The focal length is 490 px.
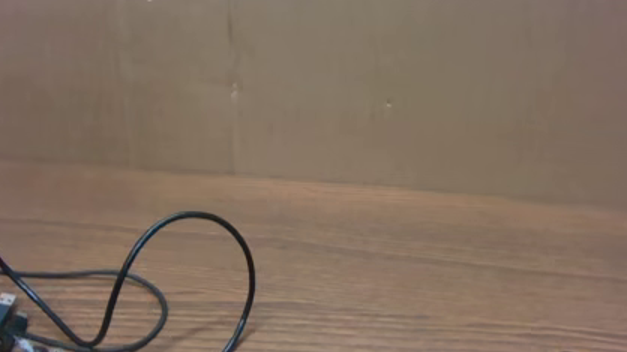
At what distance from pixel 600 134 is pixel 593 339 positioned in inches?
11.66

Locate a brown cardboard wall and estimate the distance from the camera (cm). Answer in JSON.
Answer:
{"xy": [435, 51], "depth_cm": 56.9}

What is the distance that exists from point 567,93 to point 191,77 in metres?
0.452

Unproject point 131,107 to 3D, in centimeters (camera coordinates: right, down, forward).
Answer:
(-23.9, -9.0, 64.0)

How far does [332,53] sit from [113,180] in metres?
0.321

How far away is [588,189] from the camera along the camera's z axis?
606 mm

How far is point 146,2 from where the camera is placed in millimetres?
588

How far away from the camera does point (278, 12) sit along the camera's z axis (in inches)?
22.61

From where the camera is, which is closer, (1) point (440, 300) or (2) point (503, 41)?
(1) point (440, 300)

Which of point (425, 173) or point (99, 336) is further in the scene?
point (425, 173)

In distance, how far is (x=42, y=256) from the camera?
18.01 inches

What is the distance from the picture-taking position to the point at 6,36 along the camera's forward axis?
0.624m

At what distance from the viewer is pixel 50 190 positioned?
0.591 meters

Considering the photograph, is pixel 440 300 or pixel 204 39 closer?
pixel 440 300

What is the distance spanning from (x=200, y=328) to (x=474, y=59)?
16.54 inches

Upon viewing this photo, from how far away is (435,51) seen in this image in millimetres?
569

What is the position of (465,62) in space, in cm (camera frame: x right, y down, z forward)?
(17.6, -13.1, 56.9)

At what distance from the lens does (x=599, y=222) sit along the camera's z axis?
565 millimetres
